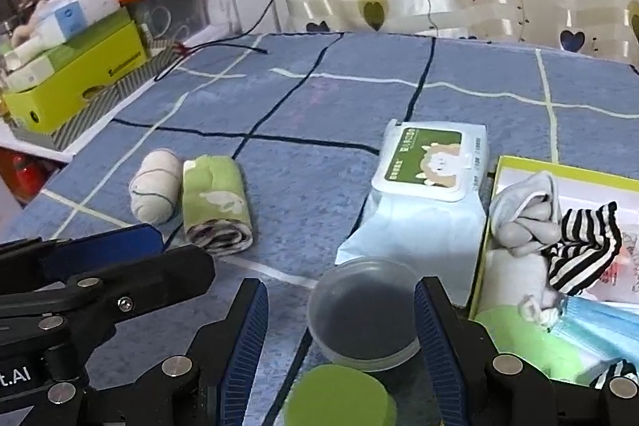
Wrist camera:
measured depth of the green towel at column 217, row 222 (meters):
0.31
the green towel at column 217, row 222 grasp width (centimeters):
6
